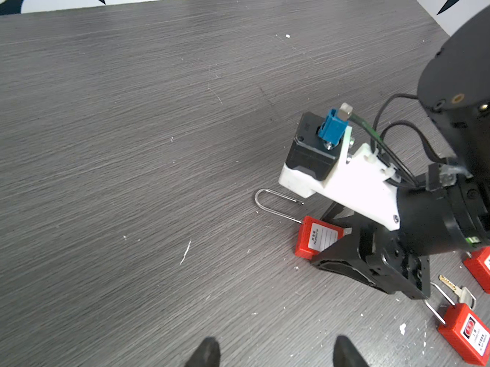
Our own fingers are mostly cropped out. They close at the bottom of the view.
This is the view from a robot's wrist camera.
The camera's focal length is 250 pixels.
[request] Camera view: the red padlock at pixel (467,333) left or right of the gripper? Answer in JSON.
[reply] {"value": "right"}
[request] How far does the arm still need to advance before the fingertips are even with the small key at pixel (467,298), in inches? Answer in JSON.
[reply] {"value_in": 6.3}
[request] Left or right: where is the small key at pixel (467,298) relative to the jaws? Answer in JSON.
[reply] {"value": "right"}
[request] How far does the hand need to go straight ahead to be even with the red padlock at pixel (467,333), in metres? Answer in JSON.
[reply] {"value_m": 0.117}
